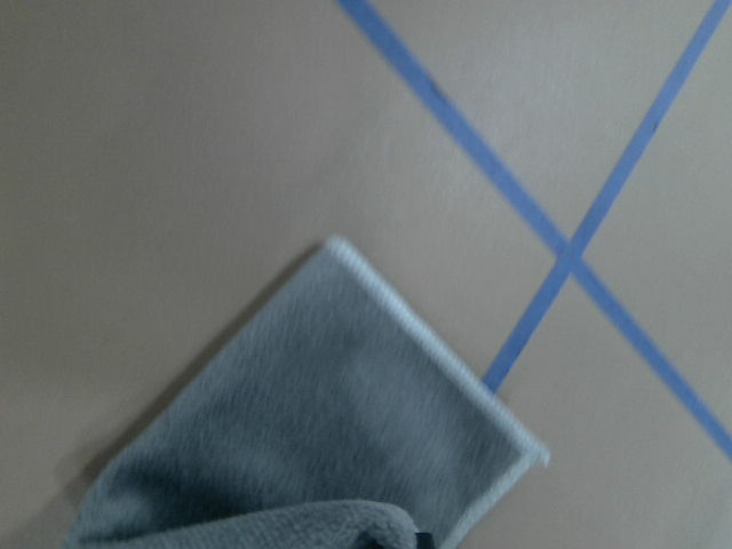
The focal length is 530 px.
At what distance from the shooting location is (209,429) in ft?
0.581

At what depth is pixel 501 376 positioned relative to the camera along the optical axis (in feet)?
0.743

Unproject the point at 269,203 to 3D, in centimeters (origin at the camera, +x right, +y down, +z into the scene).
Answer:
(-3.3, -2.5, 18.3)

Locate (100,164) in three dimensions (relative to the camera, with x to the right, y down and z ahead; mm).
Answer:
(-81, -34, 163)

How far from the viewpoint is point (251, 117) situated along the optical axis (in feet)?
0.591

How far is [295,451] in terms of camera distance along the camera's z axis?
189 millimetres

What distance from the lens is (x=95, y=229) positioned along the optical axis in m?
0.163

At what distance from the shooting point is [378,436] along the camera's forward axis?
0.664 feet

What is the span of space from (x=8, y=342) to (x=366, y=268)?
11.5cm

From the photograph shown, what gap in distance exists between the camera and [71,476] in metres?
0.162

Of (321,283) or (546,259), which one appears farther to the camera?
(546,259)

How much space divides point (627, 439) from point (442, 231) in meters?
0.147

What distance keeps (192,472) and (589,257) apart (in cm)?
19.1

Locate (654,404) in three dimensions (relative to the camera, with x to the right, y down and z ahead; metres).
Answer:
(0.147, 0.065, 0.270)

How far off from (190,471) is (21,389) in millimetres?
57

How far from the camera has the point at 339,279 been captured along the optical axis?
0.193 m

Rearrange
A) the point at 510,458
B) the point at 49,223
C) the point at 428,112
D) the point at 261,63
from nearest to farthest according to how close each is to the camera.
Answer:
the point at 49,223, the point at 261,63, the point at 428,112, the point at 510,458

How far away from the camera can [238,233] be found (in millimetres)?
179

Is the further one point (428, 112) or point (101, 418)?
point (428, 112)

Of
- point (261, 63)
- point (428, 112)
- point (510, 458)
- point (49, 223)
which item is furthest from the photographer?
point (510, 458)

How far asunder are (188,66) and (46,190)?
5.8 cm

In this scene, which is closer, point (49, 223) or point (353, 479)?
point (49, 223)

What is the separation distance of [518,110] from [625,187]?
0.071 metres
